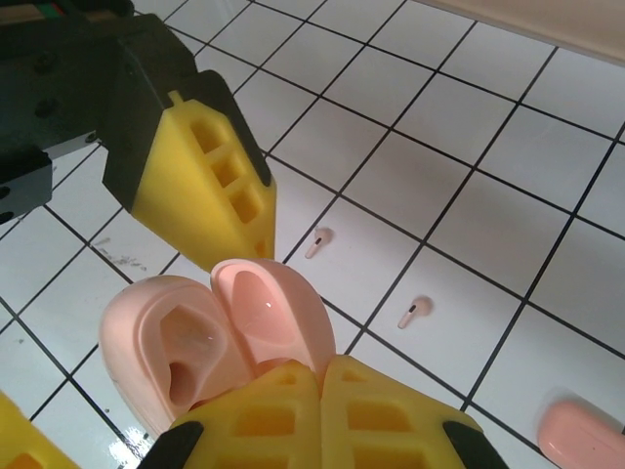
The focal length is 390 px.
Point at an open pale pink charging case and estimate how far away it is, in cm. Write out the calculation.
Location: (172, 356)
Endpoints: (109, 372), (319, 298)
Span in pixels = √((319 - 109)² + (372 - 298)²) = 223 px
Real span ≈ 5.1 cm
Depth = focal length × real span / span in pixels = 390 × 5.1 / 223 = 8.9 cm
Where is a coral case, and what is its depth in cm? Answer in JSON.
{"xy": [582, 431], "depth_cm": 27.0}
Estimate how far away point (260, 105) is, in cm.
47.4
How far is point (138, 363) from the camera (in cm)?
7.9
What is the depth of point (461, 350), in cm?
32.3
